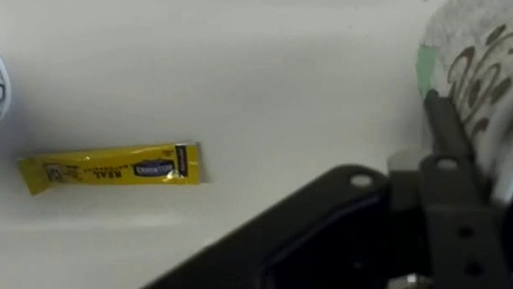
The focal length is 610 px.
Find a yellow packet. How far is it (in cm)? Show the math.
Position in the image: (143, 164)
Edge pixels: (21, 175), (199, 162)
Span in pixels = √((199 − 21)² + (175 − 162)²) = 178 px
True span ≈ 11.1 cm
Depth = focal length × true span ÷ span in pixels = 610 × 11.1 ÷ 178 = 38.0 cm
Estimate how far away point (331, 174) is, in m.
0.12
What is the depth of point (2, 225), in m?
0.41
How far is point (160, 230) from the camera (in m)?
0.42
